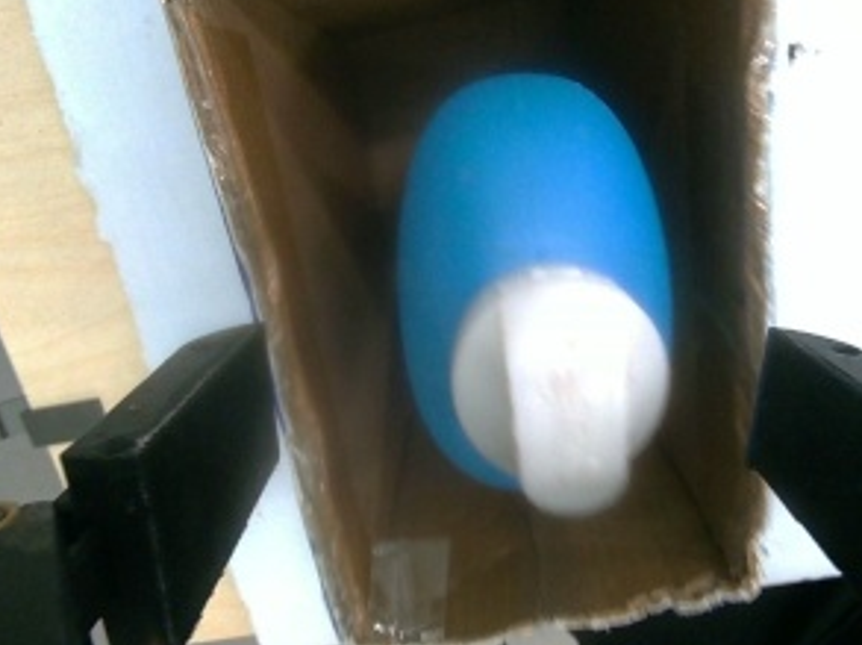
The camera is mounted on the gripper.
Operator: Is the white cap near 560,375 too wide to fit between gripper fingers opened all the way to 1.5 centimetres?
[A] No [B] Yes
Robot: [B] Yes
Operator: If you use the bottle as a reference, is the box near 672,48 on the left or the right in the photo?
[A] right [B] left
Robot: [A] right
Operator: The spot occupied by the white cap near 560,375 is where the box near 672,48 needs to end up; what move in the camera's left/right, up/down and forward/back directions gets it there?
[A] right 3 centimetres, up 7 centimetres, back 6 centimetres [B] right 3 centimetres, down 7 centimetres, back 6 centimetres [C] left 3 centimetres, down 7 centimetres, back 6 centimetres [D] left 3 centimetres, up 7 centimetres, back 6 centimetres
Robot: [C] left 3 centimetres, down 7 centimetres, back 6 centimetres
Operator: Considering only the image's vertical axis, to reach the white cap near 560,375, which way does the bottle need to move?
[A] up [B] down
Robot: [B] down
Operator: Would getting the box near 672,48 to the bottle involve moving it closer to the camera or farther from the camera?
[A] farther [B] closer
Robot: [B] closer
